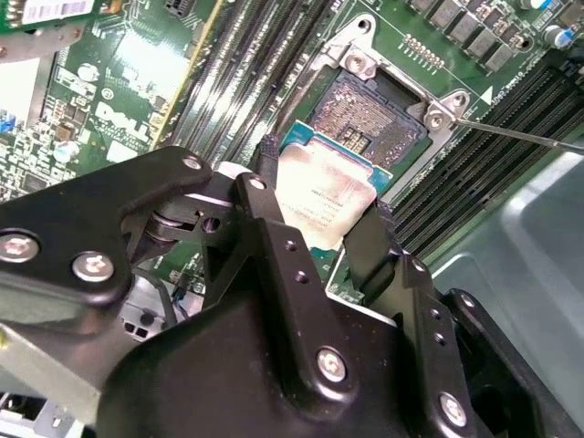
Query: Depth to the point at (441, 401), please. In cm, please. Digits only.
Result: 6.7
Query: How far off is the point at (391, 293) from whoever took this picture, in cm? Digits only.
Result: 11.1
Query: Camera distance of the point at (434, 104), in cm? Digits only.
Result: 16.1
